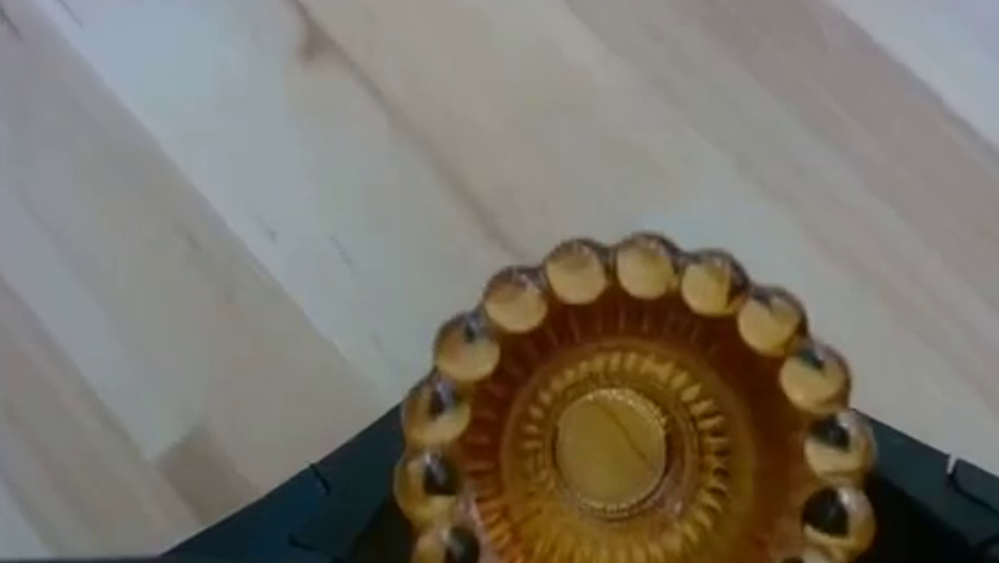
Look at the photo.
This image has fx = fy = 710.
Measured from the fingertips, the amber holder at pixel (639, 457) is 1.0 inches away.
